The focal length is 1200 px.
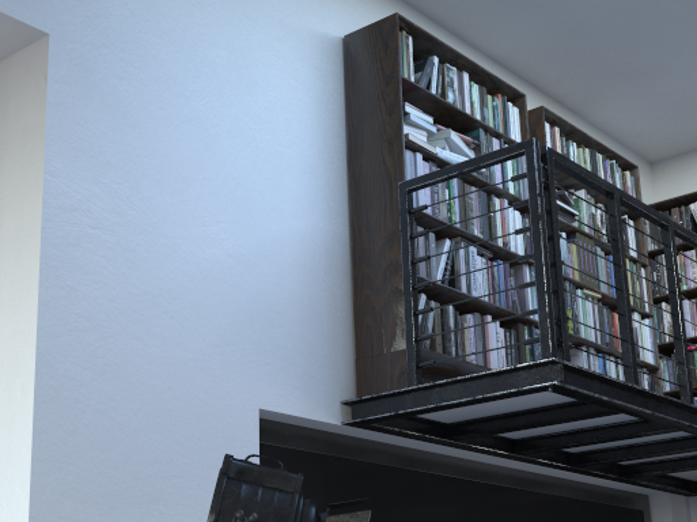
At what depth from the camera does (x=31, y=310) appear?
365 cm

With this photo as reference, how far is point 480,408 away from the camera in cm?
481

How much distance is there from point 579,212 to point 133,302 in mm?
2862

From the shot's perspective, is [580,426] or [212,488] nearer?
[212,488]

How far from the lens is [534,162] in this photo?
4.38 meters

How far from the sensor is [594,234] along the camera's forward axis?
20.1ft

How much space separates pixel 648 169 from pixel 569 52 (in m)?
1.63

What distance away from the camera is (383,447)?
5007 mm

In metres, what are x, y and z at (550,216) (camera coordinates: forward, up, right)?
(4.39, 0.16, 0.73)

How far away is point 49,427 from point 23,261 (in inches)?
21.2

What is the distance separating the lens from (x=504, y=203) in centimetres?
548

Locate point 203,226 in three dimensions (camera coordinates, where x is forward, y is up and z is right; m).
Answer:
(4.30, 0.12, -0.52)

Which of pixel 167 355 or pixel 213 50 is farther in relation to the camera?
pixel 213 50

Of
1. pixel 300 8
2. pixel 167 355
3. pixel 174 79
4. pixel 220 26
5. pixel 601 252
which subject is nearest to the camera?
pixel 167 355

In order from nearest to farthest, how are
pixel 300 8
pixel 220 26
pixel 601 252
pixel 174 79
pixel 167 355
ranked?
pixel 167 355, pixel 174 79, pixel 220 26, pixel 300 8, pixel 601 252

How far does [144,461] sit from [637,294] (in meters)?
3.41

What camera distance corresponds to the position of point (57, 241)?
376 cm

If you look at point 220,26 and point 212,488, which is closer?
point 212,488

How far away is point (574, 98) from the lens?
266 inches

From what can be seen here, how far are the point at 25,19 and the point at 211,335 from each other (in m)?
1.21

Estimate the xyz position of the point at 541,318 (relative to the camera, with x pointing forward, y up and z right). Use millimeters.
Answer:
(4204, -202, 672)

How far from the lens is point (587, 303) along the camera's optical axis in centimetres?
591

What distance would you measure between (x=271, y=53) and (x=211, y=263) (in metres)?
1.02
